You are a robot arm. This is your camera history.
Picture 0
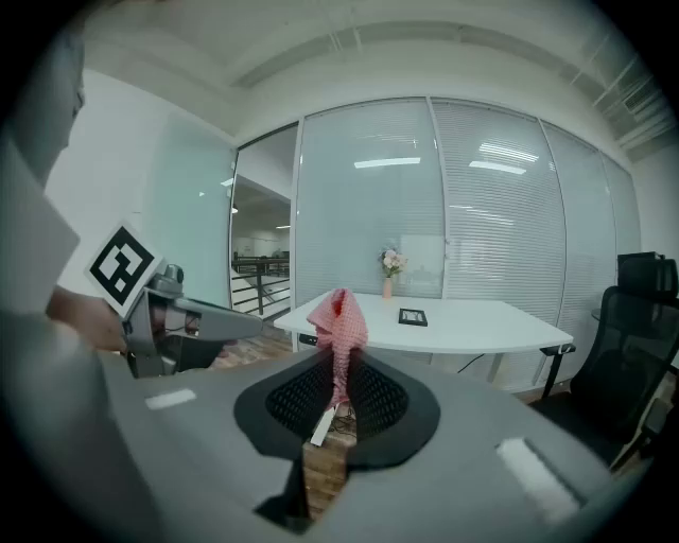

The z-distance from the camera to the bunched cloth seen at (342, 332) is 10.0 centimeters.
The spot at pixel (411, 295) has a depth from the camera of 99.0 centimeters.
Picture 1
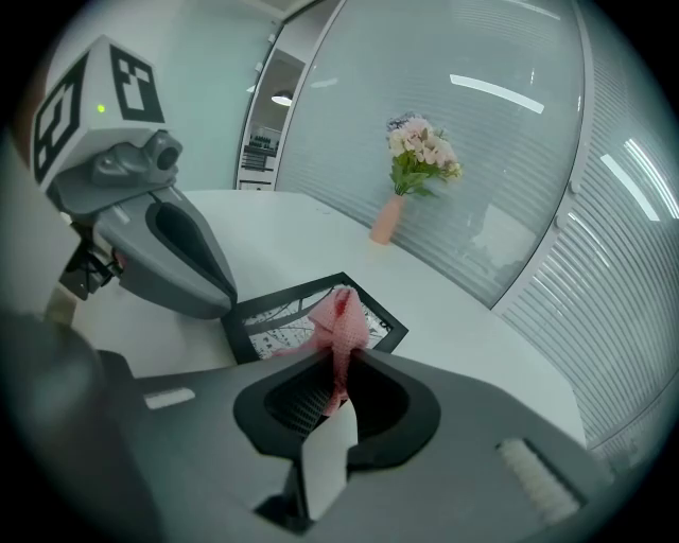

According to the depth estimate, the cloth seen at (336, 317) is 11.1 centimeters from the camera.
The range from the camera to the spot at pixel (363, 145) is 45.4 centimeters.
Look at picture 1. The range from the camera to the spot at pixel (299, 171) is 66.6 centimeters.
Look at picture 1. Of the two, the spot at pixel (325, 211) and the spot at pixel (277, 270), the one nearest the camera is the spot at pixel (277, 270).
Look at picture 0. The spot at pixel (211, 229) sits 132.9 centimeters from the camera.
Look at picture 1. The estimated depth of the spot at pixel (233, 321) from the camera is 11.1 centimeters.
